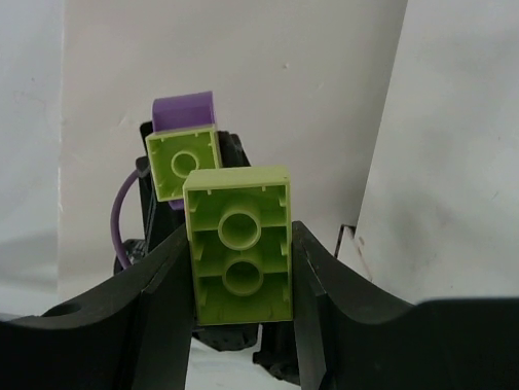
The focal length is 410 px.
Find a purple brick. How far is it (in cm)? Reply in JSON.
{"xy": [192, 110], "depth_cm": 21.8}
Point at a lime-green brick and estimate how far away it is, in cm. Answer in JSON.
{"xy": [235, 206], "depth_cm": 12.0}
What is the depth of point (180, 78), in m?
0.71
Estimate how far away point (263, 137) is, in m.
0.74
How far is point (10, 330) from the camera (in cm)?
4.0
